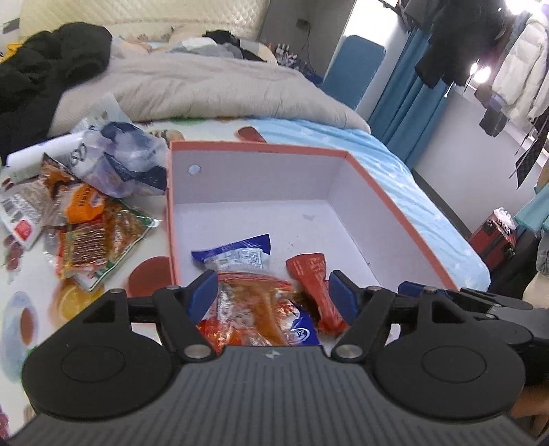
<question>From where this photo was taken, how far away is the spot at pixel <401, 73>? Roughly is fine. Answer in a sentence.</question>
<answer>The scene depth at the spot at pixel <401, 73> is 1.8 m.</answer>
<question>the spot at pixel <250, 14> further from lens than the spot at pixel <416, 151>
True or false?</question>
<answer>false</answer>
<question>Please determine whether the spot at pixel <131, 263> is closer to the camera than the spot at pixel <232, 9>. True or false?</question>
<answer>true</answer>
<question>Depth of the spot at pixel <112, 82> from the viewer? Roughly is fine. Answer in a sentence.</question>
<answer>The camera is separated from the spot at pixel <112, 82> by 0.5 m.</answer>
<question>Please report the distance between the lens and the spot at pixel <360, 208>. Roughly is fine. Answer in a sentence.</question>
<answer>From the lens, the spot at pixel <360, 208> is about 0.4 m away.</answer>
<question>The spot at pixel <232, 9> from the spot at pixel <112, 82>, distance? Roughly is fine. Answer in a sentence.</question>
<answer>A straight line from the spot at pixel <232, 9> to the spot at pixel <112, 82> would be 1.4 m long.</answer>
